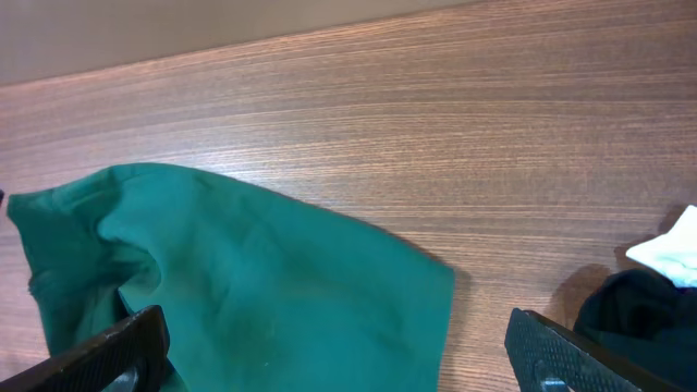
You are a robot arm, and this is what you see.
Q1. How far does the arm still need to advance before the fingertips are even with the green cloth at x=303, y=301? Roughly is fine.
A1. approximately 7 inches

Q2. Relative to where the hand is now, is the black garment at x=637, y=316 left or right?
A2. right

Q3. How far off is the black garment from whoever took this picture? Roughly is fine.
A3. approximately 9 inches

Q4. In this wrist-cam shot, is the green cloth right of the fingers? Yes or no?
A4. no

